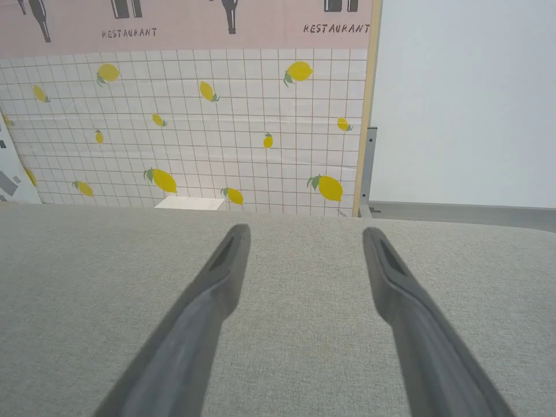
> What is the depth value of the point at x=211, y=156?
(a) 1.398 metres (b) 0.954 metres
b
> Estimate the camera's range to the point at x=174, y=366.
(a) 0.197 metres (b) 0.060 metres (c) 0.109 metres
b
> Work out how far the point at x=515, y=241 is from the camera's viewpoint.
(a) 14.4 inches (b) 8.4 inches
a
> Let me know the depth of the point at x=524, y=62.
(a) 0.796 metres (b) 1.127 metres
a
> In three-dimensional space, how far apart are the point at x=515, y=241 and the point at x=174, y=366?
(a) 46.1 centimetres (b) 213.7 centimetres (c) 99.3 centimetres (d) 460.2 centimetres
a
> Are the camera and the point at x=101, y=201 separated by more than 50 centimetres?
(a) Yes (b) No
a
